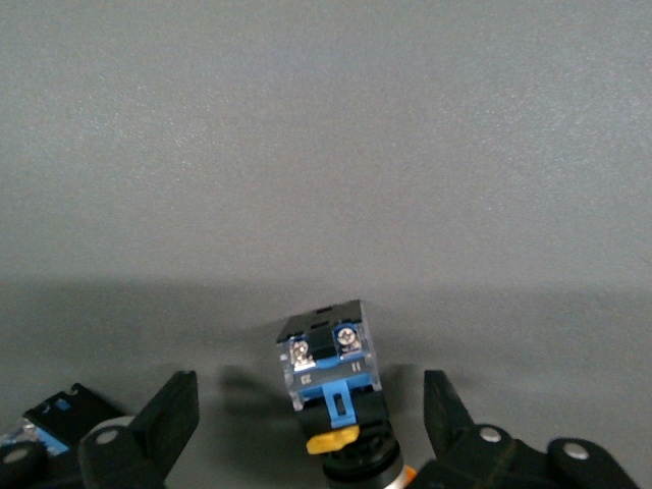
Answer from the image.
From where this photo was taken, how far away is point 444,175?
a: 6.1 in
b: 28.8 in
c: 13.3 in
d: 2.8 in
a
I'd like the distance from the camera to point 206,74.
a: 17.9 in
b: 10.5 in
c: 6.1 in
c
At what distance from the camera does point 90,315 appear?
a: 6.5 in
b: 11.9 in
a
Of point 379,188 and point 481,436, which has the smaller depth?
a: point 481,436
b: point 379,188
a
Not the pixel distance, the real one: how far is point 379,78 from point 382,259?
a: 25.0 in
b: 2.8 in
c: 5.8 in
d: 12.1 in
b
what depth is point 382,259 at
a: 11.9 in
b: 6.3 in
b
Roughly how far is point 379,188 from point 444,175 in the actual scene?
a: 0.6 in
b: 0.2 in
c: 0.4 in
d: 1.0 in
d
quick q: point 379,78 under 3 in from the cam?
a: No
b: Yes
a
